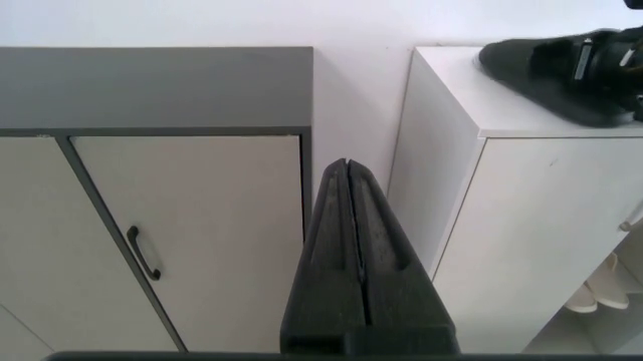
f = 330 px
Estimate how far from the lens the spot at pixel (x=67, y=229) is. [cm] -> 43.2 cm.
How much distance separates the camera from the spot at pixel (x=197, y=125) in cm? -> 33.7 cm.
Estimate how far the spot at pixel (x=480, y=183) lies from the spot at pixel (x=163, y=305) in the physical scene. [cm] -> 51.7 cm.
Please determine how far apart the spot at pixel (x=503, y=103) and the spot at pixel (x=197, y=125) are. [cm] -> 33.4 cm.
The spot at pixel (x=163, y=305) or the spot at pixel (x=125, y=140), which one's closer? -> The spot at pixel (x=125, y=140).
